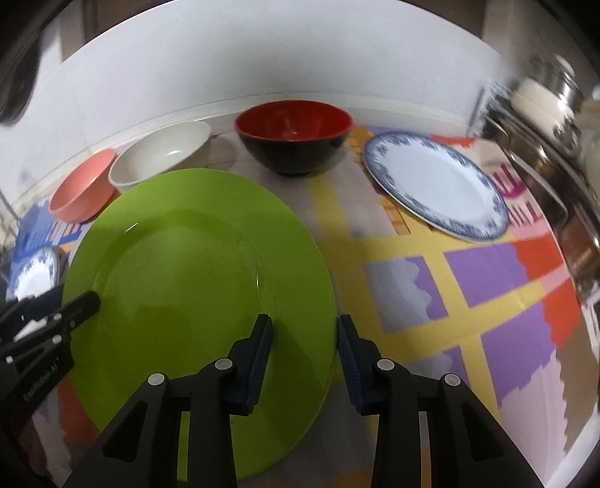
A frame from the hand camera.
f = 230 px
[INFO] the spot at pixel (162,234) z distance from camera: 14.8 centimeters
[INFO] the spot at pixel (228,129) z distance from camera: 28.5 centimeters
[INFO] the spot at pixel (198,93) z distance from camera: 24.2 centimeters
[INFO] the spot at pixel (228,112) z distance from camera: 27.1 centimeters
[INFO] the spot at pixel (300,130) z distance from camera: 25.0 centimeters
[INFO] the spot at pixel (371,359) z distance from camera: 7.9 centimeters
